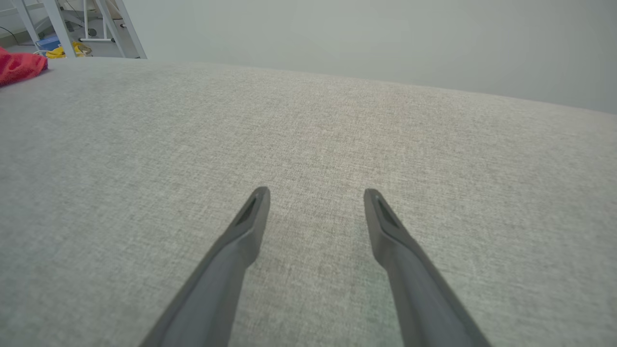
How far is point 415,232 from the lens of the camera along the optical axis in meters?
0.111

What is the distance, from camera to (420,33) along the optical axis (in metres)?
0.398

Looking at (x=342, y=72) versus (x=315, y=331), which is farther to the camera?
(x=342, y=72)

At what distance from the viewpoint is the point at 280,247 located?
4.20 inches

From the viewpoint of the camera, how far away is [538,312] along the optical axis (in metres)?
0.086

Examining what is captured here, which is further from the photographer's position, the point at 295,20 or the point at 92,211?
the point at 295,20

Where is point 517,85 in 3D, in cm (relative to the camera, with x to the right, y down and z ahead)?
(36.6, -15.3, 39.9)

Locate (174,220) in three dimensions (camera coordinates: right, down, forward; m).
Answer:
(-0.067, 0.024, 0.117)

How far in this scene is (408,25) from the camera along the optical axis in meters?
0.396

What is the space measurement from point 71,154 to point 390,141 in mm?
223

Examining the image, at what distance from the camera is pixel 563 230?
112 mm

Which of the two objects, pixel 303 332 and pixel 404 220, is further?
pixel 404 220

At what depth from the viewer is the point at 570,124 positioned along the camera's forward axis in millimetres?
189

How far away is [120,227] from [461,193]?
0.590 ft

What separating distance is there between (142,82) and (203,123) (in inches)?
5.19

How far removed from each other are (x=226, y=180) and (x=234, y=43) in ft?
1.641

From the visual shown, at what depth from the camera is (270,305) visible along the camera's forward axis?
3.55 inches
